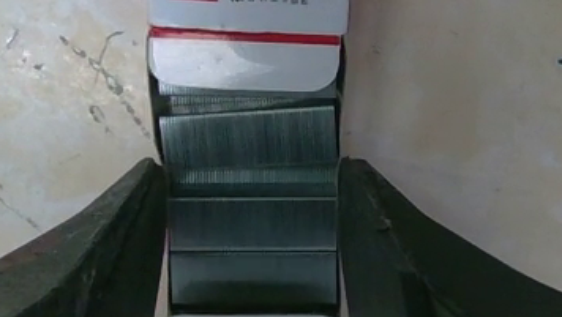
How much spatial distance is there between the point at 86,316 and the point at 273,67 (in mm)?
63

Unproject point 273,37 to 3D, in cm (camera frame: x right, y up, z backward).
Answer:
(-0.1, 2.3, -12.9)

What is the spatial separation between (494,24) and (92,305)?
0.10 m

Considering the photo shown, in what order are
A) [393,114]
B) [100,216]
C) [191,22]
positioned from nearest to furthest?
[100,216] < [191,22] < [393,114]

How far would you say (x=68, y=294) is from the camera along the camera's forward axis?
0.260ft

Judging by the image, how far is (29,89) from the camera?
14.9 centimetres

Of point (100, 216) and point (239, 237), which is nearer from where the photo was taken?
point (100, 216)

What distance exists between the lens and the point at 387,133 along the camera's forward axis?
150mm

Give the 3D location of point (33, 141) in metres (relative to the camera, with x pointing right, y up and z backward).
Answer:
(-0.055, 0.004, -0.153)

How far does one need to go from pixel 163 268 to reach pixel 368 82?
63 mm

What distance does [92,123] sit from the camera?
0.496 ft

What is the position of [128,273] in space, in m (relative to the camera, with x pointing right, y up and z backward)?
(-0.024, -0.018, -0.110)

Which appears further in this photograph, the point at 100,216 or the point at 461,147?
the point at 461,147

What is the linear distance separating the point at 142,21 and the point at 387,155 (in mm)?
61

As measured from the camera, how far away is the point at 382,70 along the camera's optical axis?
145mm

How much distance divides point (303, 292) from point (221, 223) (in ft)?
0.08

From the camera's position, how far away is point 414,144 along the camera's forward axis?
15.1 centimetres

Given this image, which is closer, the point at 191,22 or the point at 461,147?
the point at 191,22

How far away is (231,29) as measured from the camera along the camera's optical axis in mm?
129

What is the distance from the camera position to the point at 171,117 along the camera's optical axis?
138 millimetres

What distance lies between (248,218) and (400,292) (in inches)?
2.46

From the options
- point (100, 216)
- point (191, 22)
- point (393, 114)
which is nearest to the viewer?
point (100, 216)

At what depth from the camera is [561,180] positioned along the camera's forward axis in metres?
0.15
